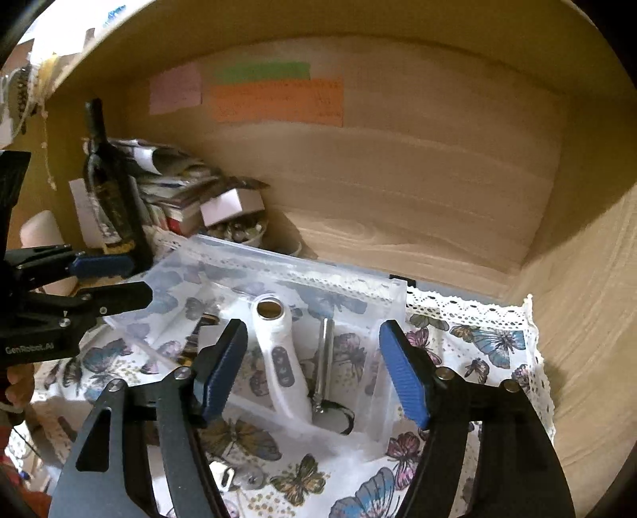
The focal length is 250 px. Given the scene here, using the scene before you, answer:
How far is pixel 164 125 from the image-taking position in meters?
0.350

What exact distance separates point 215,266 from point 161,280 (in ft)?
0.317

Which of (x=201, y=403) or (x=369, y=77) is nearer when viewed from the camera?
(x=201, y=403)

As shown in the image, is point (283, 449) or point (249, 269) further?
point (249, 269)

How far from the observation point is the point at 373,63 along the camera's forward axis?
21.9cm

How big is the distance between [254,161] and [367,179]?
17.4cm

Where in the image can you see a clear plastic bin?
[279,261]

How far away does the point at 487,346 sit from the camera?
0.789 ft

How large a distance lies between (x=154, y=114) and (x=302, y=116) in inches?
12.48

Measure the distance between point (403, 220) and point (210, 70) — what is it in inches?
15.08

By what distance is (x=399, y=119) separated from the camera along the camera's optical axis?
0.830 feet

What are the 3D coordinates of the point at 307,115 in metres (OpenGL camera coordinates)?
(-0.007, 0.200, -0.287)

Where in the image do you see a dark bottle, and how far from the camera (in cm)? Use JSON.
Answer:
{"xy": [112, 191], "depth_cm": 24.4}

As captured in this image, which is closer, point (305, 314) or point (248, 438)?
point (248, 438)

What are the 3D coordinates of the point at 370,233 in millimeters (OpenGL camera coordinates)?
(85, 46, -358)

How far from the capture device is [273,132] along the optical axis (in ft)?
1.031

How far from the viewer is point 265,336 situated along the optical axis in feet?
0.742

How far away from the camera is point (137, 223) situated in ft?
1.009

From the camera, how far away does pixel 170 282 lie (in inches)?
10.80
